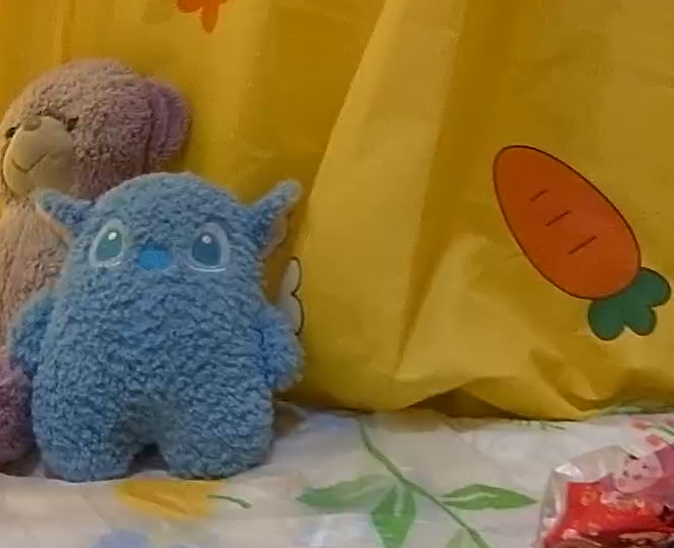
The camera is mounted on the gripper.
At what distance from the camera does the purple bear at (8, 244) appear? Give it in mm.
485
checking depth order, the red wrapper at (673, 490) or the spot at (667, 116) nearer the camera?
red wrapper at (673, 490)
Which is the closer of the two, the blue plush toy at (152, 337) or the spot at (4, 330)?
blue plush toy at (152, 337)
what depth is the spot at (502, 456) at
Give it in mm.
373
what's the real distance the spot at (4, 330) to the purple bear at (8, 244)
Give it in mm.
72
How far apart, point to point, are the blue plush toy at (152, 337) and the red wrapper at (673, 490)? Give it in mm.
297
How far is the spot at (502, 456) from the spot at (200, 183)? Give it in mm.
270
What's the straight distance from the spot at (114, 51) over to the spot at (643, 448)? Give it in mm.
572
